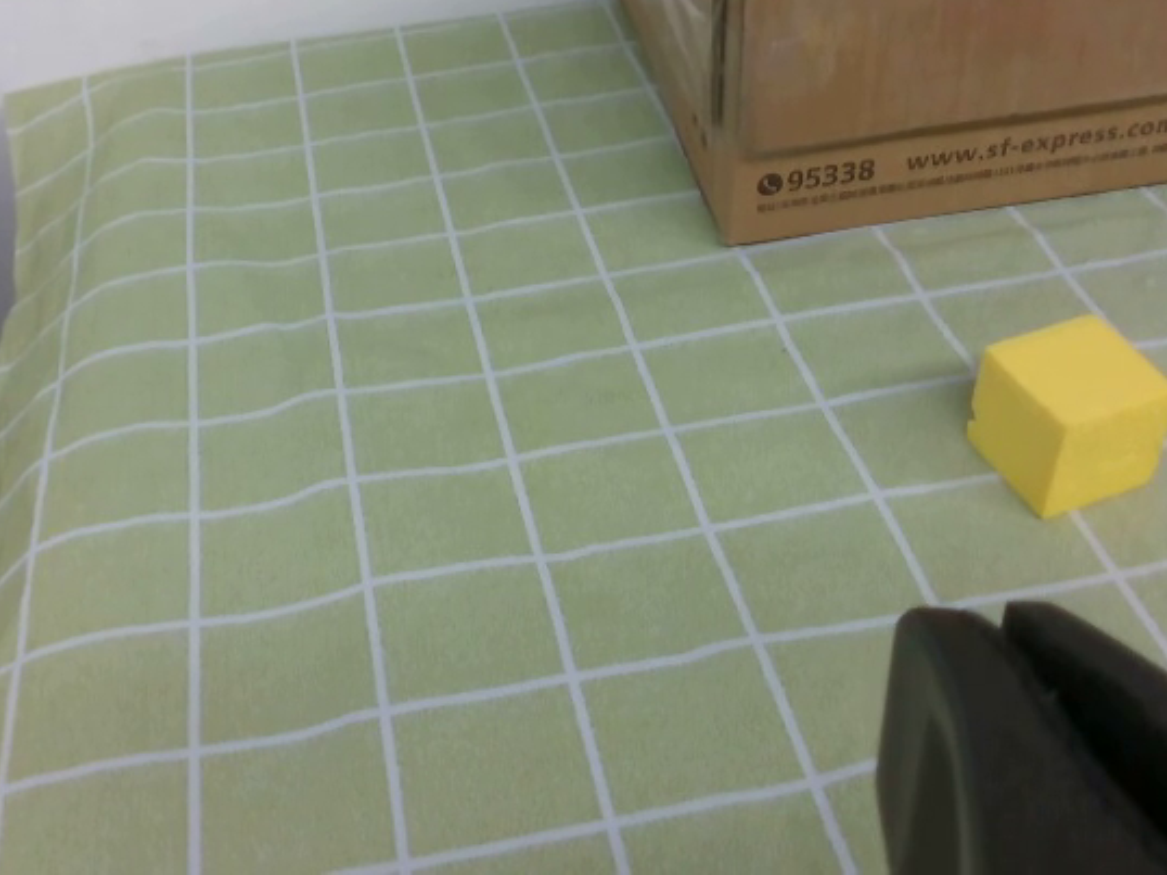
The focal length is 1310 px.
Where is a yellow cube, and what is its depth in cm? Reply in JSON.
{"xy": [1072, 407], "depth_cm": 34.4}
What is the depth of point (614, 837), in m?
0.303
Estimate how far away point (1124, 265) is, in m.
0.441
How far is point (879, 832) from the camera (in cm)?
29.9
